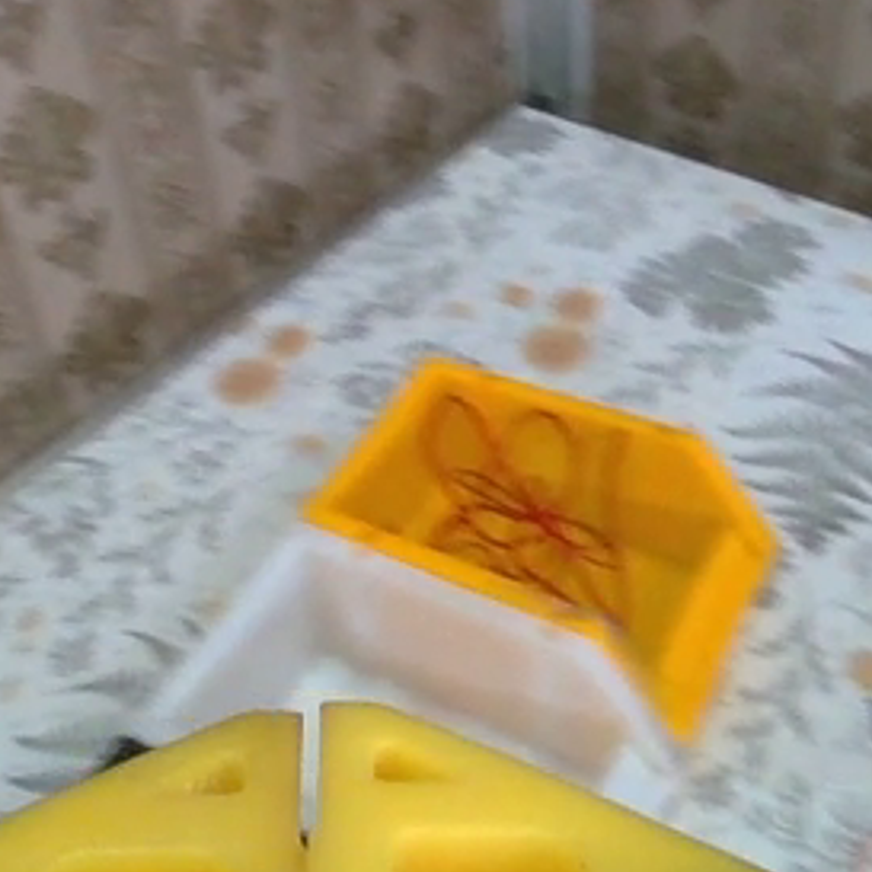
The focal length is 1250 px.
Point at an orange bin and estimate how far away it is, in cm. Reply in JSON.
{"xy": [595, 519], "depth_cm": 60.8}
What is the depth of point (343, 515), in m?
0.56
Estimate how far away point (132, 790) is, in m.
0.08
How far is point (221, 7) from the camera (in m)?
0.73
